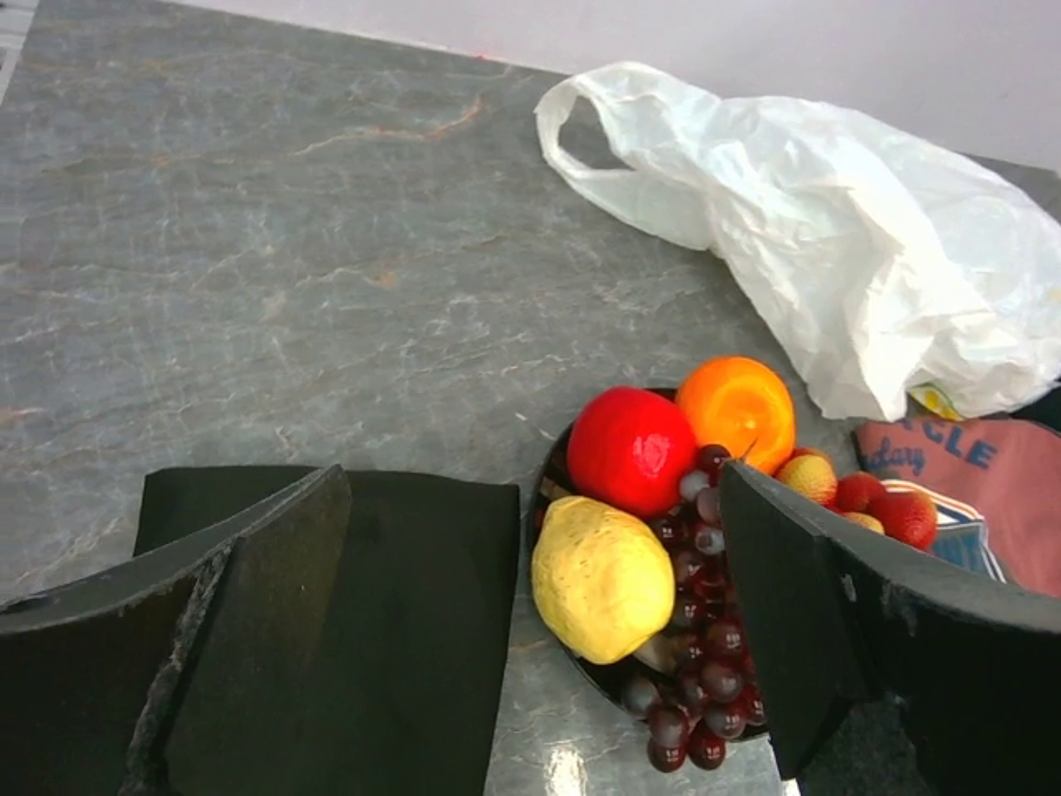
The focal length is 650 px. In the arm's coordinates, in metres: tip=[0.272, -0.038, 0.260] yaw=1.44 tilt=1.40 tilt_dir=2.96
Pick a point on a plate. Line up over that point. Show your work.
Plate: pixel (551, 485)
Going straight down, the gripper lands at: (429, 638)
Gap right in the picture ~ 0.068 m
Gap up in the picture ~ 0.095 m
Picture right, in the arm's axes = (cos(yaw), sin(yaw)) = (cos(1.44), sin(1.44)) = (0.130, 0.991)
Picture up, in the arm's axes = (-sin(yaw), cos(yaw)) = (-0.991, 0.130)
Move = gap right * picture right + gap up * picture up = 0.068 * (0.130, 0.991) + 0.095 * (-0.991, 0.130) = (-0.085, 0.080) m
Target = tip + move = (0.272, -0.038) + (-0.085, 0.080) = (0.187, 0.042) m
Distance to move = sqrt((-0.085)**2 + 0.080**2) = 0.117 m
Lined up to begin with (within 0.02 m)? 0.117 >= 0.02, so no
